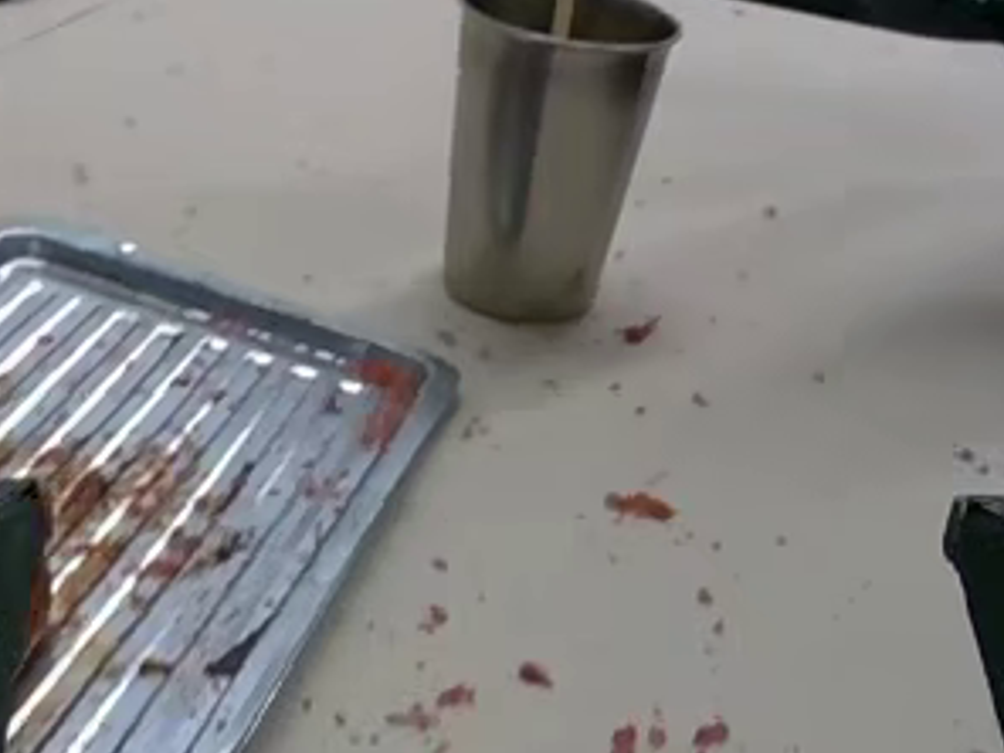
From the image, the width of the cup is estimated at 2.1 inches.
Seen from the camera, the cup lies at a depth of 14.3 inches.
